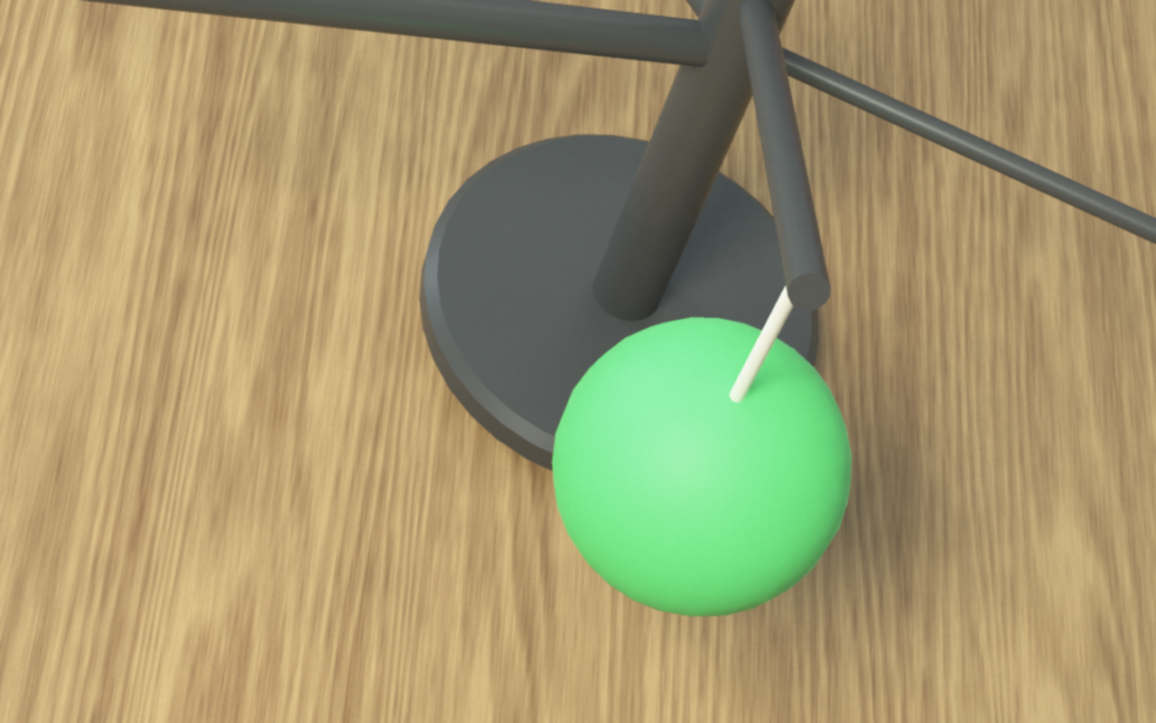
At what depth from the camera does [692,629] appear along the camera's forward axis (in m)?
0.621

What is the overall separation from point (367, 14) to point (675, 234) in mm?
126

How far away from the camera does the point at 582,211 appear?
2.185 ft

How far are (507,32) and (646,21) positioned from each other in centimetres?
3.5

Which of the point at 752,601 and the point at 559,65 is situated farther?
the point at 559,65

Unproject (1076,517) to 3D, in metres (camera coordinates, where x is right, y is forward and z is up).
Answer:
(0.136, 0.665, -0.042)

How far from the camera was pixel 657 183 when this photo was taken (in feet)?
1.976

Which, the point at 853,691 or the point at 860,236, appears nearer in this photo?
the point at 853,691

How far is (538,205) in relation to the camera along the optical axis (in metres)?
0.664

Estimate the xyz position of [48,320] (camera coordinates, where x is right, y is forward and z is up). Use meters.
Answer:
(-0.136, 0.628, 0.011)

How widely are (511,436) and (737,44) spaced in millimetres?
130

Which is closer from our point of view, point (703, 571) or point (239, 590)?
point (703, 571)

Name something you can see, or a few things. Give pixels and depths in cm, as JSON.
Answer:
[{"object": "ball", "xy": [701, 469], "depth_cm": 48.2}]

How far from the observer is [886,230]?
70.4 cm

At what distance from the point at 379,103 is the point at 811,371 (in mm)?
224

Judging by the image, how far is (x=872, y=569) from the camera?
642mm

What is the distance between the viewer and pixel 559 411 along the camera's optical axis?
631 millimetres

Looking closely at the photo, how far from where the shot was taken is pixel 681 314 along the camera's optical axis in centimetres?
65.5
